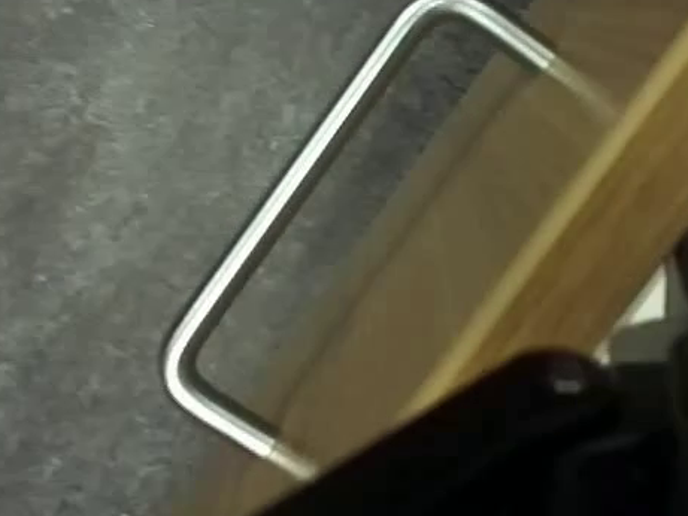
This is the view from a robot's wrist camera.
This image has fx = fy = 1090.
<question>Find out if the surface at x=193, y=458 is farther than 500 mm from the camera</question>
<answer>yes</answer>
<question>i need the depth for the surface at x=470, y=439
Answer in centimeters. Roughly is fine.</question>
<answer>I'd say 11 cm.</answer>
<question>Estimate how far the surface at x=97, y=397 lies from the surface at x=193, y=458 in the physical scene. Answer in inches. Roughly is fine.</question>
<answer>My estimate is 4 in.</answer>
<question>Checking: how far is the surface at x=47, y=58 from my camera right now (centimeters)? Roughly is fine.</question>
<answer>98 cm.</answer>
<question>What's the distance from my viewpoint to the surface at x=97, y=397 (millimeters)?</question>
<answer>About 1076 mm from the camera.</answer>
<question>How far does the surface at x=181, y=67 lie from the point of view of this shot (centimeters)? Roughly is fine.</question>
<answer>Looks like 98 cm.</answer>
